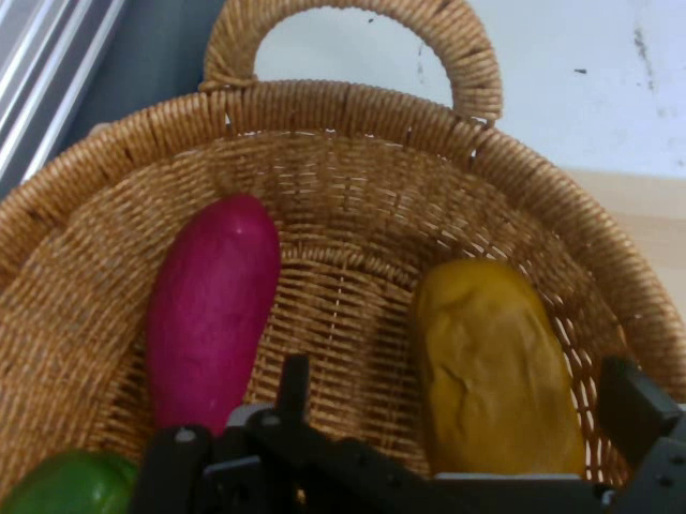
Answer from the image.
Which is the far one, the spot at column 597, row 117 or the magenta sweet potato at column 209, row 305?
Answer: The spot at column 597, row 117, I'd say.
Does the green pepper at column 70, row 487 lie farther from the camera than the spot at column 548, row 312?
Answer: no
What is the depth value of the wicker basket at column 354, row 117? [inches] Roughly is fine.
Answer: 10 in or so.
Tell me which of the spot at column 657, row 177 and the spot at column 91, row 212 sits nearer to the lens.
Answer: The spot at column 91, row 212, by the look of it.
